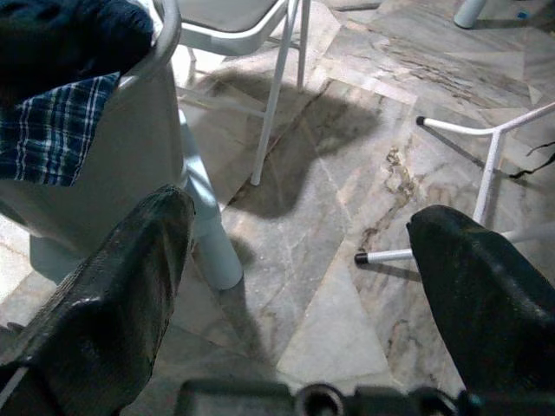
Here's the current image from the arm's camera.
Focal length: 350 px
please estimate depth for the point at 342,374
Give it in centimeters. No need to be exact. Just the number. 73
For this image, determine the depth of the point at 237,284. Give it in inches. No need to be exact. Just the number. 32
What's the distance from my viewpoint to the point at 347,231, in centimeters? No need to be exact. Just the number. 90
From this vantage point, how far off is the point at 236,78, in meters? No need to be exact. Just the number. 1.18
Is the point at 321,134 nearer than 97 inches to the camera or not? yes
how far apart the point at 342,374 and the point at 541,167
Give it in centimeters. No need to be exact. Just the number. 87
